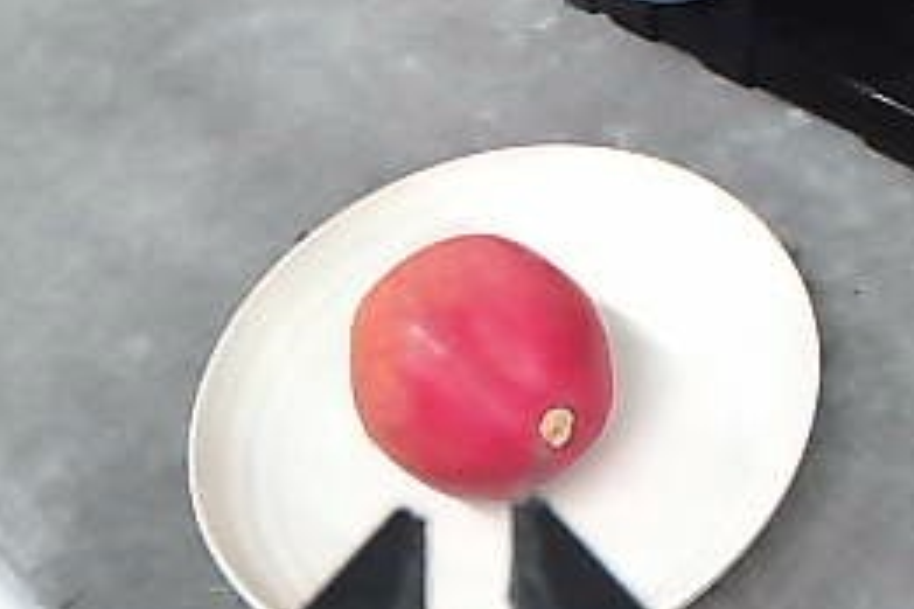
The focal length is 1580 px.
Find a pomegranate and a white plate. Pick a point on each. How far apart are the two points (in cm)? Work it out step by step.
Pomegranate: at (478, 344), depth ≈ 44.7 cm
White plate: at (695, 288), depth ≈ 51.4 cm
Gap across the image ≈ 7.2 cm
Depth gap = 51.4 - 44.7 = 6.7 cm
Distance = sqrt(gap across the image^2 + depth gap^2) = sqrt(7.2^2 + 6.7^2) = 9.8 cm
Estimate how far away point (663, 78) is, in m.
0.608
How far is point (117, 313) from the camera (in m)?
0.594
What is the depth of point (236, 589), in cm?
46.5
